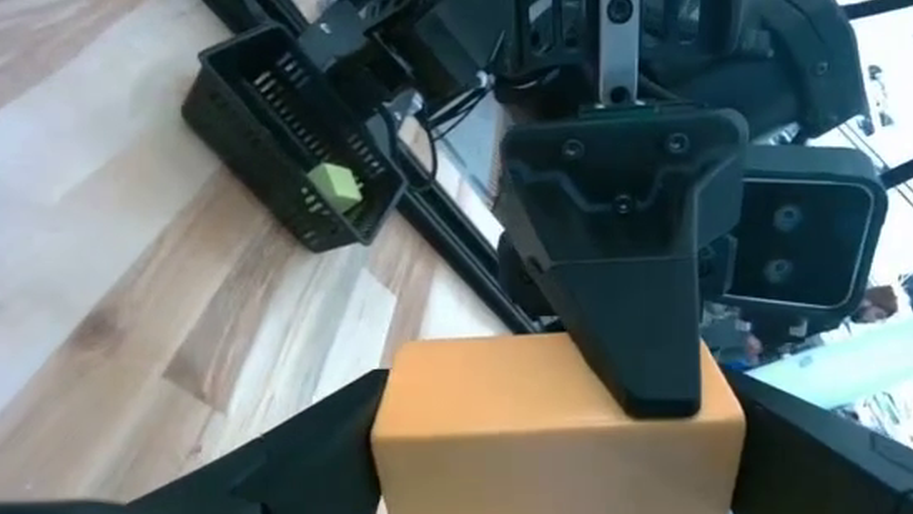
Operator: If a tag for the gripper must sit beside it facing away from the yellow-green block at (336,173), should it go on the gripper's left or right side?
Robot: right
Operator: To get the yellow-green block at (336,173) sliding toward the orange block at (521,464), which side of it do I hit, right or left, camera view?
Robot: left
